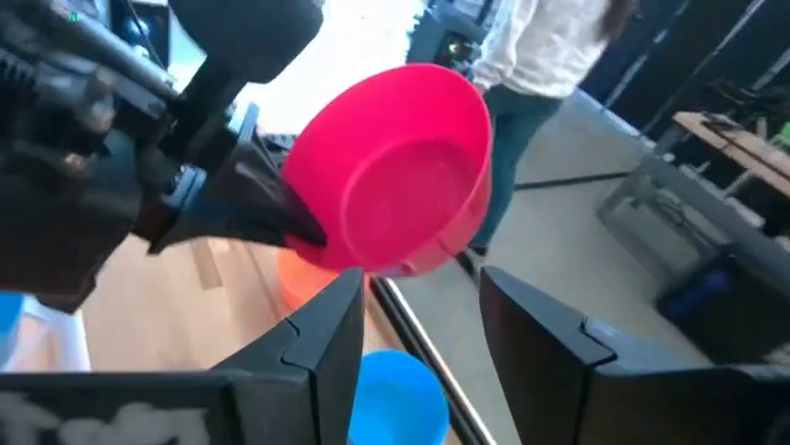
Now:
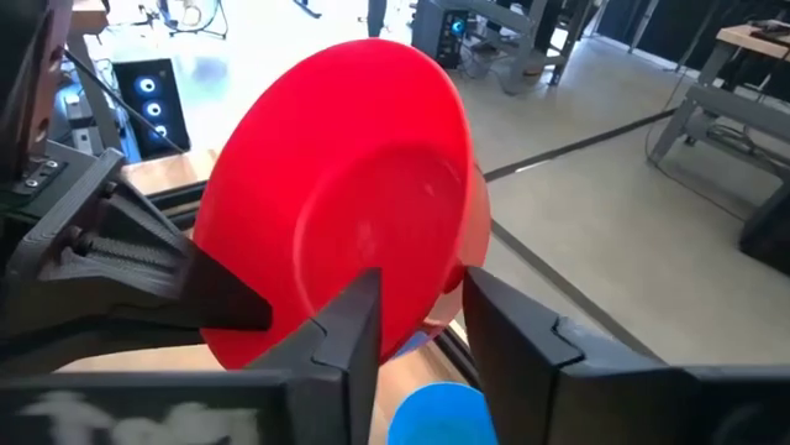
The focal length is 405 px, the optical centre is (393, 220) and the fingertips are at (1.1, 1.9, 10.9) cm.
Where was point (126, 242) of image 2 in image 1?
[253, 167]
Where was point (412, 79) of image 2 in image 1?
[457, 97]
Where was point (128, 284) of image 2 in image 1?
[262, 190]
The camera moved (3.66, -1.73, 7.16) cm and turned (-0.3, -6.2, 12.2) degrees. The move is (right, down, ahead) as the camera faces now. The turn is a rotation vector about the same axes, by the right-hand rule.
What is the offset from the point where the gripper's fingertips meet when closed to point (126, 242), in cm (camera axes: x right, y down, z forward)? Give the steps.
Same point in image 1: (253, 167)
Lens distortion: small
Without the rotation = (253, 167) rotated by (0.3, 6.2, -12.2) degrees = (292, 192)
Shift in x = 292 − 126 = 166 px
Pixels from centre = 292 − 393 = -101 px
Depth = (focal length × move right − pixels from centre × move ahead) / shift = (405 × 3.66 − (-101) × 7.16) / 166 = (1482.3 − (-723.16)) / 166 = 2205.46 / 166 = 13.3 cm
Right of the camera ≈ -8.9 cm
Down from the camera ≈ 0.8 cm
From the fingertips = (right, down, depth) − fingertips = (-8.9, 0.8, 13.3) − (1.1, 1.9, 10.9) = (-10.0, -1.1, 2.4) cm
Between the fingers? no
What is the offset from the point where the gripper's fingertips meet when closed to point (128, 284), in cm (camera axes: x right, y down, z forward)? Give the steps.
Same point in image 1: (262, 190)
Lens distortion: small
Without the rotation = (262, 190) rotated by (0.3, 6.2, -12.2) degrees = (305, 212)
Shift in x = 305 − 128 = 177 px
Pixels from centre = 305 − 393 = -88 px
Depth = (focal length × move right − pixels from centre × move ahead) / shift = (405 × 3.66 − (-88) × 7.16) / 177 = (1482.3 − (-630.08)) / 177 = 2112.38 / 177 = 11.9 cm
Right of the camera = (x − centre x) × depth / focal length = (128 − 393) × 11.9 / 405 = -7.8 cm
Down from the camera = (y − centre y) × depth / focal length = (284 − 220) × 11.9 / 405 = 1.9 cm
From the fingertips = (right, down, depth) − fingertips = (-7.8, 1.9, 11.9) − (1.1, 1.9, 10.9) = (-8.9, 0.0, 1.0) cm
Between the fingers? no
